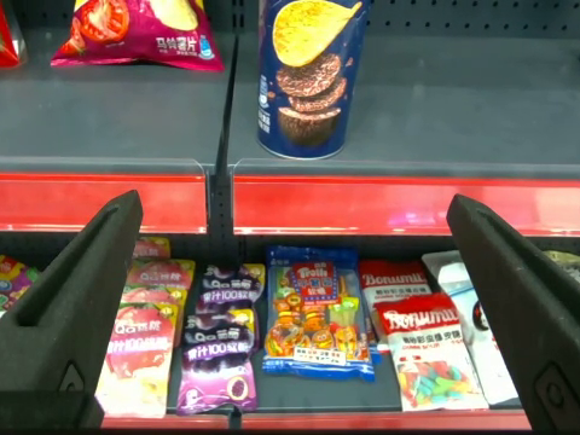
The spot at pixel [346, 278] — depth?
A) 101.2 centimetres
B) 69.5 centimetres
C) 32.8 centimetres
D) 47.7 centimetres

B)

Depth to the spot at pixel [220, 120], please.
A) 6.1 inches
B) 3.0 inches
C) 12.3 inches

C)

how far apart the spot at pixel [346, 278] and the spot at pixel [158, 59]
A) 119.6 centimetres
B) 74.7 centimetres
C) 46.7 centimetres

C)

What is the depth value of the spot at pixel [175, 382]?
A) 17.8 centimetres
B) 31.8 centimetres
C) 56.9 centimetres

C)

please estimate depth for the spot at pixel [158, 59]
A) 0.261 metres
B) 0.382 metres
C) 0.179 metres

B)

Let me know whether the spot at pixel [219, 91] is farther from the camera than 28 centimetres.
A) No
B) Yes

B)

